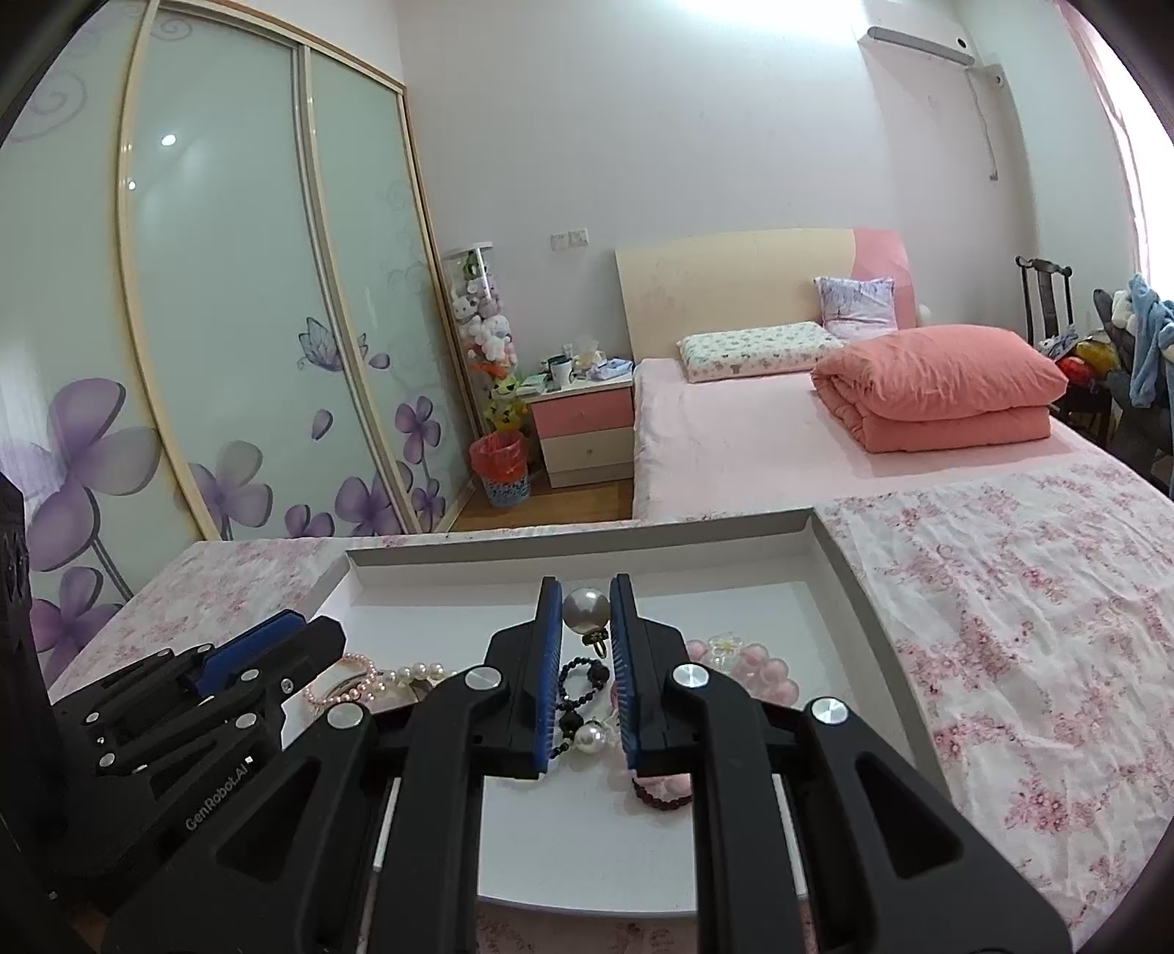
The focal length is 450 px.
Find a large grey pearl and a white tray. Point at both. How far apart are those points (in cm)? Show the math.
Large grey pearl: pixel (585, 607), depth: about 12.0 cm
White tray: pixel (572, 839), depth: about 13.1 cm
Offset in the image plane: about 10.3 cm
Depth offset = 13.1 - 12.0 = 1.1 cm
Straight-line distance = sqrt(offset in the image plane^2 + depth offset^2) = sqrt(10.3^2 + 1.1^2) = 10.4 cm
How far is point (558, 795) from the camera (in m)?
0.151
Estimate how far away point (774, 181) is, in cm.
168.2
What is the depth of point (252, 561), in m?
0.392
